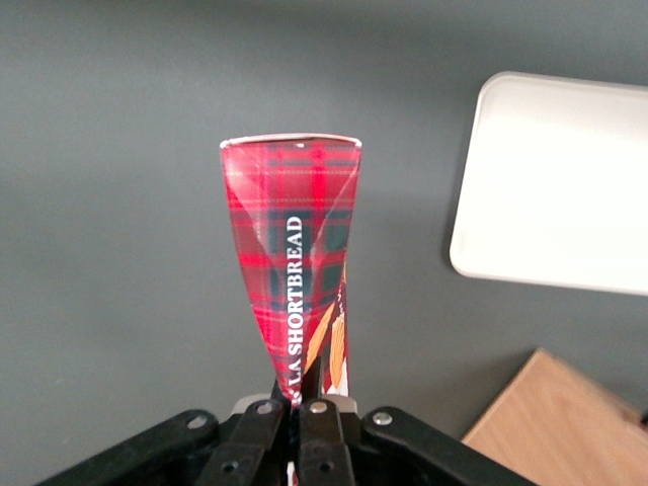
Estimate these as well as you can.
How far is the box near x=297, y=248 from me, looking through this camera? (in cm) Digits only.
11.8
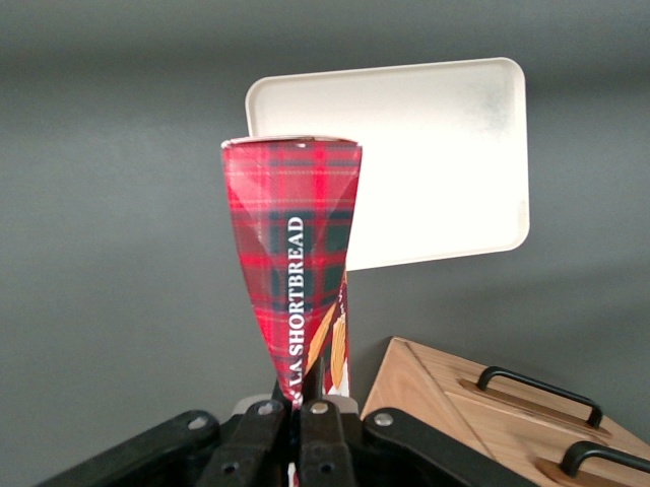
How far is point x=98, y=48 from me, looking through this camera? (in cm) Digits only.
49.0
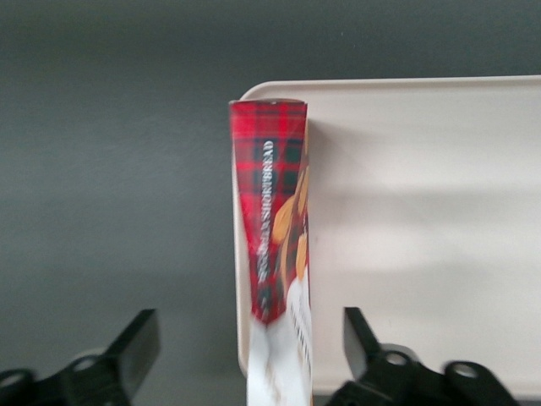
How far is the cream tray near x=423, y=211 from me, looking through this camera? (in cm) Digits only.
27.3
